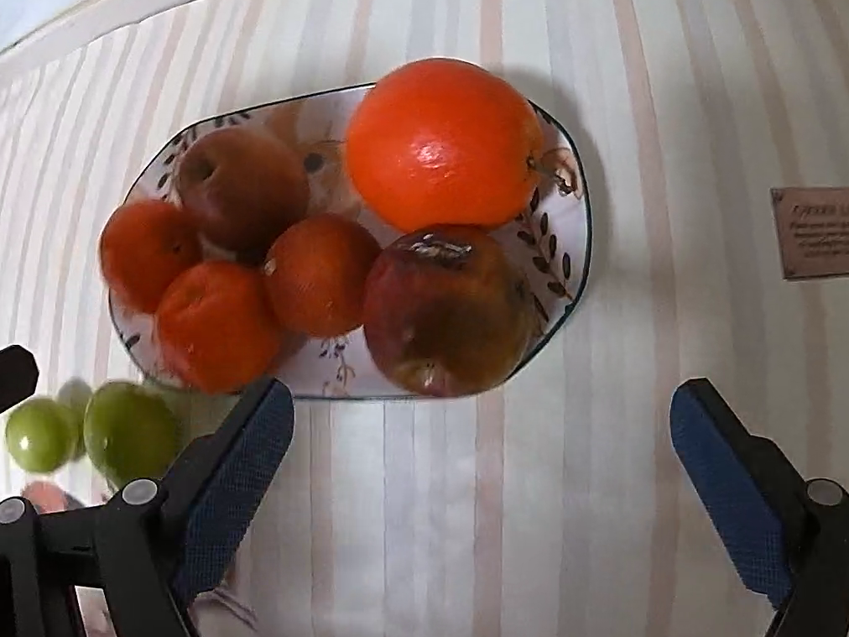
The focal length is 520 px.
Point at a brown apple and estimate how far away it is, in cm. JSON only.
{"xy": [242, 185], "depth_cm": 21.9}
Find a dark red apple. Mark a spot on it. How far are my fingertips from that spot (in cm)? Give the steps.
Where the fingertips would meet: pixel (483, 384), depth ≈ 12.9 cm
Dark red apple: pixel (455, 310), depth ≈ 18.0 cm
Ahead = object depth − fingertip depth = 18.0 − 12.9 = 5.1 cm
Right of the fingertips ≈ -1.0 cm
Down from the fingertips ≈ -1.2 cm
Straight-line distance = √(ahead² + right² + down²) = √(5.1² + (-1.0)² + (-1.2)²) = 5.3 cm
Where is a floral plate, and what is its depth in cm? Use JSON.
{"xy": [572, 210], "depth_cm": 22.8}
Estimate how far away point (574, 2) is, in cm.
29.4
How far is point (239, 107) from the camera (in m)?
0.31
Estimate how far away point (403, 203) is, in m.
0.20
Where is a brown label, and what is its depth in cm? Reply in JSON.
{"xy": [832, 232], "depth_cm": 22.8}
